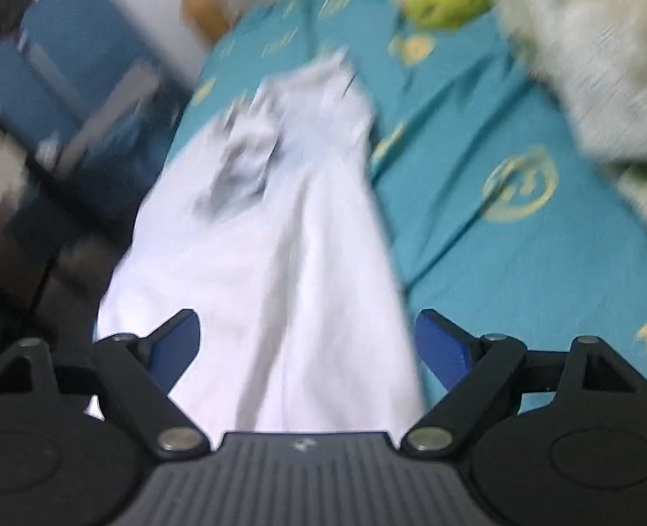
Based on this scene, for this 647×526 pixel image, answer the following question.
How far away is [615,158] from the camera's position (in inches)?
9.39

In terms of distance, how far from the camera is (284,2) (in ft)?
3.049

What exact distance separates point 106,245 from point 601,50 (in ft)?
3.629

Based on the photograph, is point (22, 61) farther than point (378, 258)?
Yes

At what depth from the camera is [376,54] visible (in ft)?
1.836

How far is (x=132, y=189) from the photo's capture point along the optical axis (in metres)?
1.187

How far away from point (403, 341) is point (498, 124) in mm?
236

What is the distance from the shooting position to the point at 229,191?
0.493m

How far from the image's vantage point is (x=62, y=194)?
2.855ft

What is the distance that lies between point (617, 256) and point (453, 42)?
14.85 inches

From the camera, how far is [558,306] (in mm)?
254

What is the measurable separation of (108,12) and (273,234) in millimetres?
1273

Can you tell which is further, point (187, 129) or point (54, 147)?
point (54, 147)

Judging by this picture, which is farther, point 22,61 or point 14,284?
point 14,284

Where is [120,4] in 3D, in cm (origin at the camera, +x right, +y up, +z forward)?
(-68.8, 85.8, 113.7)

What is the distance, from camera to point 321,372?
282 mm

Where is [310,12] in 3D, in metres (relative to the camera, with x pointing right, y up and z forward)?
(-0.024, 0.539, 0.815)

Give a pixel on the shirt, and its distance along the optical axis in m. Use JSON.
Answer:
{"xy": [293, 249], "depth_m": 0.361}
